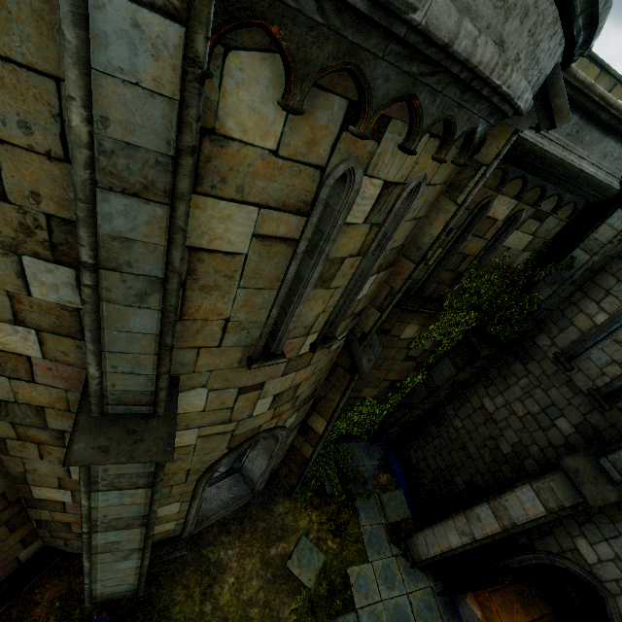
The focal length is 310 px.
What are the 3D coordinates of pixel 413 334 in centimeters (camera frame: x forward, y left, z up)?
(841, -277, -64)

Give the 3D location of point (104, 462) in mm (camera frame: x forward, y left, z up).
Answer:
(3311, 2198, -1609)

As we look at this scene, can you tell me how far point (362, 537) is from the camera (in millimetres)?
8680

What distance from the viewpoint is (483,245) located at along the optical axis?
22.4 ft

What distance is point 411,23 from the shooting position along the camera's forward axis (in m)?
1.72

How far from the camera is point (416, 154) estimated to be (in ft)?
8.66

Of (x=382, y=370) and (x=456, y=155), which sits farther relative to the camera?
(x=382, y=370)

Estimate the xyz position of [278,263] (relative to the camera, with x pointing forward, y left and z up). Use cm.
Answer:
(296, 31, 45)

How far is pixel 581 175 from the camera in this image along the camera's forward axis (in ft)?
18.5

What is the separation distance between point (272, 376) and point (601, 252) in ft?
22.9

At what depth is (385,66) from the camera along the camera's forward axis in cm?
202

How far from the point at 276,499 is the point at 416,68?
31.9 feet

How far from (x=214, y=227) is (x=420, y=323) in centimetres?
683

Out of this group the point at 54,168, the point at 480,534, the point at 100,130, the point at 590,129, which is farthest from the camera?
the point at 480,534

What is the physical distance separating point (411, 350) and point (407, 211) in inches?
241

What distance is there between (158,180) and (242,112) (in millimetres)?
690

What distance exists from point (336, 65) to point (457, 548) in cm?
988

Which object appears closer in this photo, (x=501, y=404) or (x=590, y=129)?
(x=590, y=129)

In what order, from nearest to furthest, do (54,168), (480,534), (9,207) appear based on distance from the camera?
(54,168) → (9,207) → (480,534)

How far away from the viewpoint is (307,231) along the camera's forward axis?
2764mm

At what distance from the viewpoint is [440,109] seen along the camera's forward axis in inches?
98.7

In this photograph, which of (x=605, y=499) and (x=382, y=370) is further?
(x=382, y=370)

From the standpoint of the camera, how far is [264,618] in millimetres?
6957
